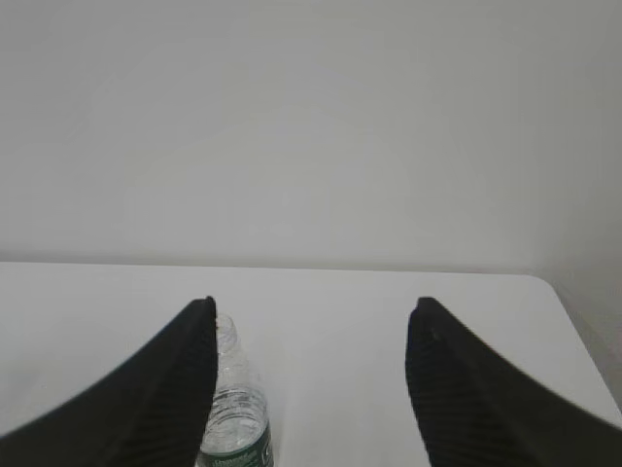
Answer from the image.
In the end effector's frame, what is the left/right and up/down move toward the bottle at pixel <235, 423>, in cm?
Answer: 5.0 cm left / 20.4 cm down
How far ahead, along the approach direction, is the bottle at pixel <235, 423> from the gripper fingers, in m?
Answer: approximately 0.153 m
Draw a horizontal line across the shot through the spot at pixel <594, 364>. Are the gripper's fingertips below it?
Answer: no
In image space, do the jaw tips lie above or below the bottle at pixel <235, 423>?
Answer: above
